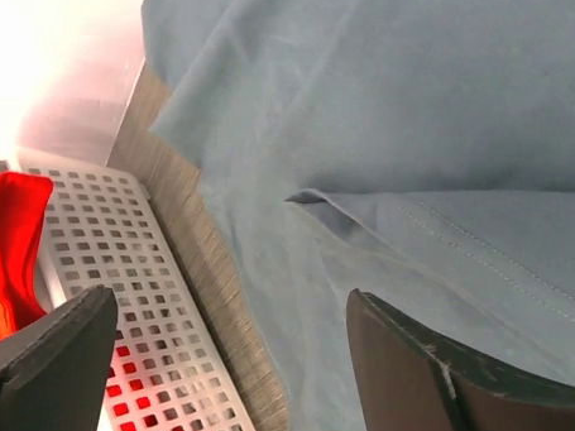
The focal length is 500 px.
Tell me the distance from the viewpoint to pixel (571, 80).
0.161 m
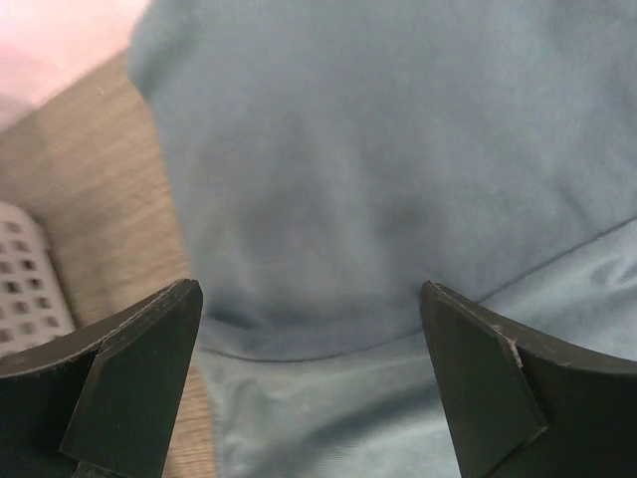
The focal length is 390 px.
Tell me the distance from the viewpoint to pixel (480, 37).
0.136 m
